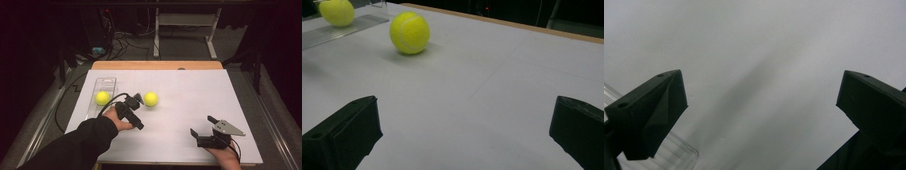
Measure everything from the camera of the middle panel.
- Would the loose ball at (410, 32) go between two walls 4.7 in apart?
- Yes
- Who's closer to the camera, the tray at (327, 34) or the loose ball at (410, 32)?
- The loose ball
